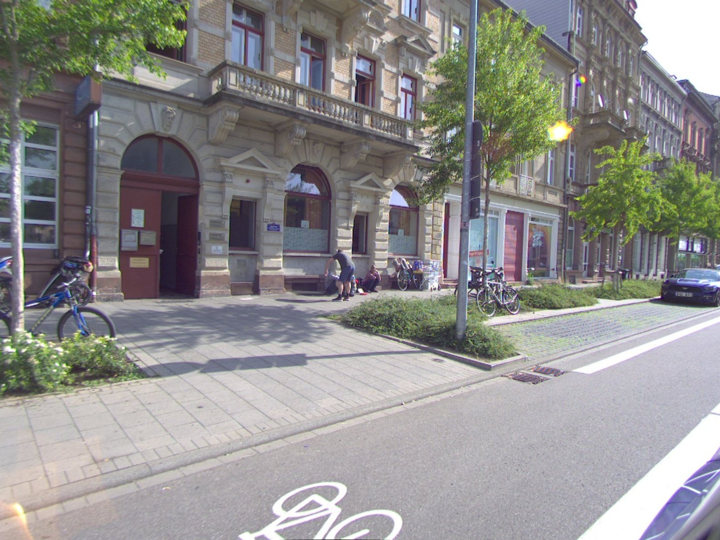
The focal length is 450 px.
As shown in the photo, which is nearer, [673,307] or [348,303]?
[348,303]

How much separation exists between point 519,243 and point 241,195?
1569 cm

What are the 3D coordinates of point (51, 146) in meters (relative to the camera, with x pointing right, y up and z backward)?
(-6.68, 2.57, -9.29)

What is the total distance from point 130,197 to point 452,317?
793 cm

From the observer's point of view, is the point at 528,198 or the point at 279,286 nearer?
the point at 279,286

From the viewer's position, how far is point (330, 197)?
47.9 feet

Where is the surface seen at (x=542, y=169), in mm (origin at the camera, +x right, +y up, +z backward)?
(9493, 5052, -23874)

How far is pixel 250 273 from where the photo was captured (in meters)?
12.7

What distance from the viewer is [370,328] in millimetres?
8422

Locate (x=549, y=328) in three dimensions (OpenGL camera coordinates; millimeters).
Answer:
(4273, -1262, -10357)

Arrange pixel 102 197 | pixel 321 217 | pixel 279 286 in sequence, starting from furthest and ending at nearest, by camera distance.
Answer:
1. pixel 321 217
2. pixel 279 286
3. pixel 102 197

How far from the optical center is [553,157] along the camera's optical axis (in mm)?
25167

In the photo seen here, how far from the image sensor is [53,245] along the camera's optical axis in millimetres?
9431

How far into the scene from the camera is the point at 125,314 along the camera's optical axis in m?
8.34

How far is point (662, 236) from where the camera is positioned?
3882 centimetres

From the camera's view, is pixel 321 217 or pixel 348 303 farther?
pixel 321 217

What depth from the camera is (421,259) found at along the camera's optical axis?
17.0m

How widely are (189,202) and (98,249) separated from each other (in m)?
2.81

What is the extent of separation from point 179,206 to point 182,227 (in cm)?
59

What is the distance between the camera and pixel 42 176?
30.3 ft

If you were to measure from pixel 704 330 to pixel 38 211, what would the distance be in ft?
50.7

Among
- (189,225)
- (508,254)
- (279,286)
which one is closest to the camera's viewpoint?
(189,225)

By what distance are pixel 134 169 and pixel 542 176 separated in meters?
20.3
